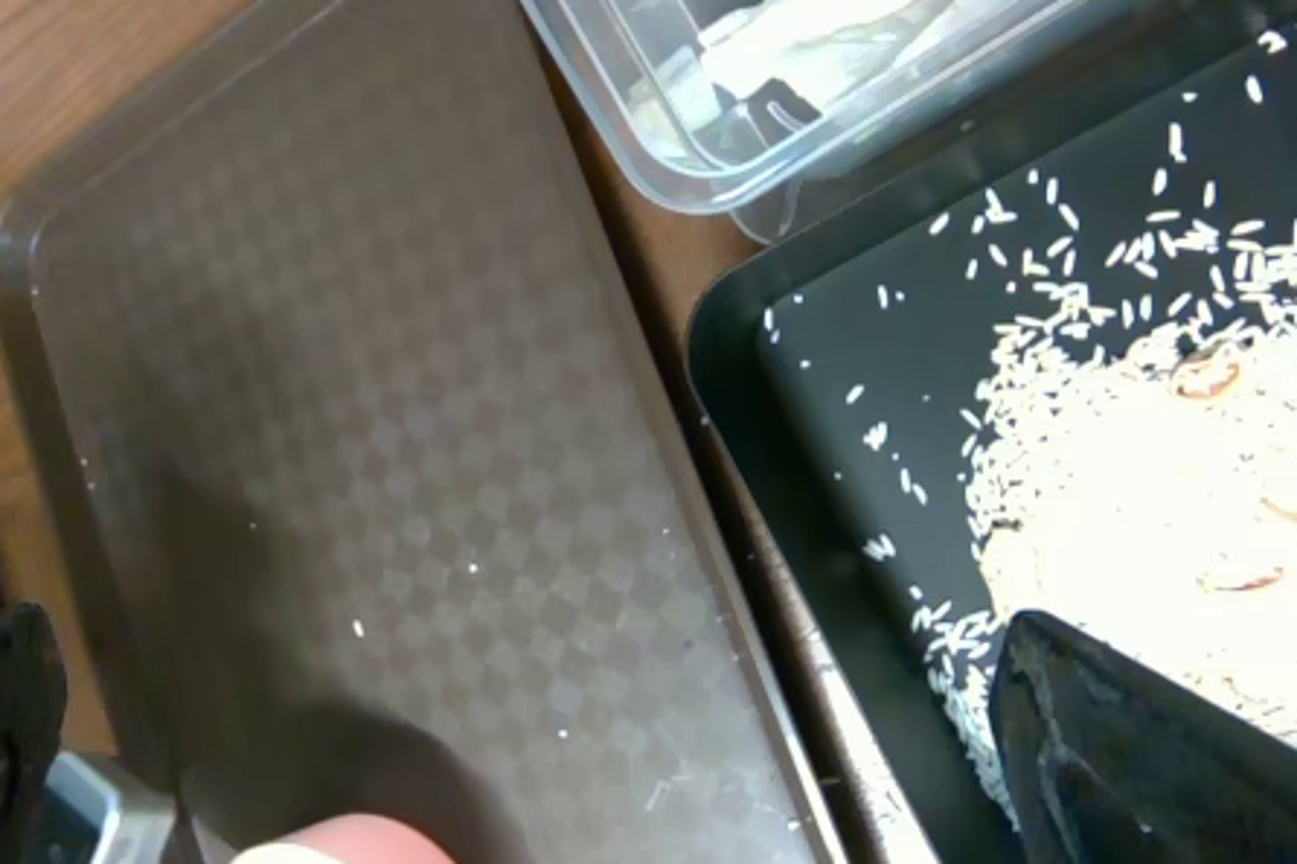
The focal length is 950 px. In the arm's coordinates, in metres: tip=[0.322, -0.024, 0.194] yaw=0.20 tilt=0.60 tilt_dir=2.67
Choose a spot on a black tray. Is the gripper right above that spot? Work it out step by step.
Black tray: at (1077, 126)
Where the gripper would land: (848, 428)
Error right in the image ≈ 0.054 m
Error up in the image ≈ 0.082 m
Image right, in the arm's axes = (cos(yaw), sin(yaw)) = (cos(0.20), sin(0.20)) = (0.980, 0.199)
Image up, in the arm's axes = (-sin(yaw), cos(yaw)) = (-0.199, 0.980)
Move = error right × image right + error up × image up = 0.054 × (0.980, 0.199) + 0.082 × (-0.199, 0.980) = (0.037, 0.091) m
Target = tip + move = (0.322, -0.024) + (0.037, 0.091) = (0.359, 0.067) m
Distance to move = √(0.037² + 0.091²) = 0.098 m
Lined up (within 0.02 m)? 0.098 ≥ 0.02, so no
